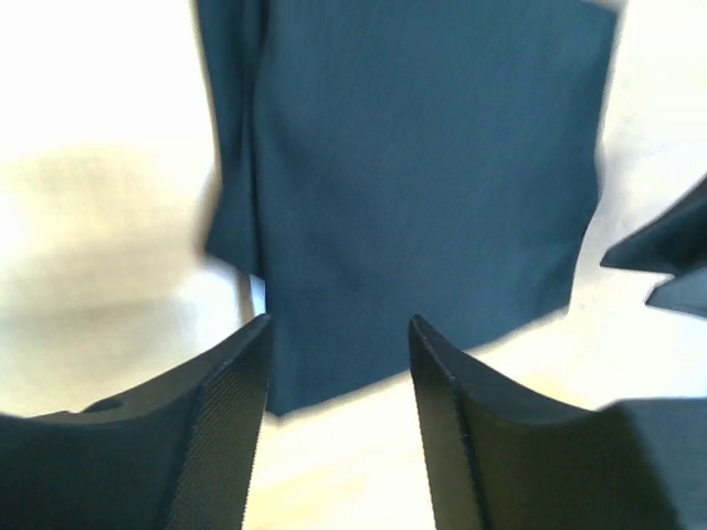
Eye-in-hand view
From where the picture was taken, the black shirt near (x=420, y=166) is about 23.4cm away.
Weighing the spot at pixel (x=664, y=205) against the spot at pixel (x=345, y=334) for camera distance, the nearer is the spot at pixel (x=345, y=334).
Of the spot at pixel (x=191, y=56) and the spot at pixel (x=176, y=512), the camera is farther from the spot at pixel (x=191, y=56).
